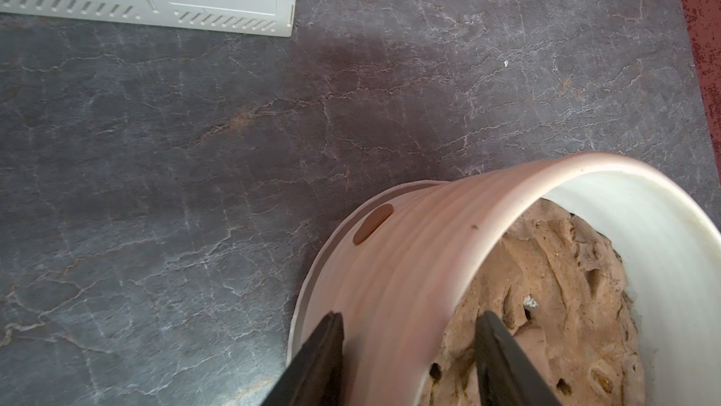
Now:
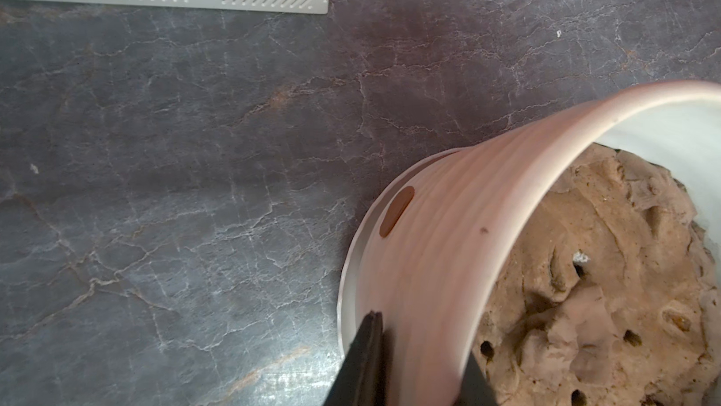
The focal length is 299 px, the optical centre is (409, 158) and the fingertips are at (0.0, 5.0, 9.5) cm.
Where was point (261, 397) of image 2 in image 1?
out of view
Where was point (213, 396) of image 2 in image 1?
out of view
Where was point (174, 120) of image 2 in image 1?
[120, 142]
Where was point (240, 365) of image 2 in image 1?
out of view
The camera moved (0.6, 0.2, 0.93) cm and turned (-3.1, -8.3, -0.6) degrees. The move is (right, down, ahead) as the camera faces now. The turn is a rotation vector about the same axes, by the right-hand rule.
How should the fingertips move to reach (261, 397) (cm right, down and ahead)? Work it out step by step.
Match in image 1: out of view, so can't triangulate
Estimated depth: about 19.8 cm
Right of the camera: about -9.9 cm
Down from the camera: about 14.9 cm
From the fingertips = (right, down, depth) - fingertips = (-9.9, 14.9, 19.8) - (0.0, 5.0, 9.5) = (-9.9, 9.9, 10.3) cm
Between the fingers? no
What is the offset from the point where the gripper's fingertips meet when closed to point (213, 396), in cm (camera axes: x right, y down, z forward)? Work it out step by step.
Match in image 1: out of view, so can't triangulate
Estimated depth: about 19.1 cm
Right of the camera: about -12.6 cm
Down from the camera: about 14.3 cm
From the fingertips = (right, down, depth) - fingertips = (-12.6, 14.3, 19.1) - (0.0, 5.0, 9.5) = (-12.6, 9.3, 9.6) cm
Between the fingers? no
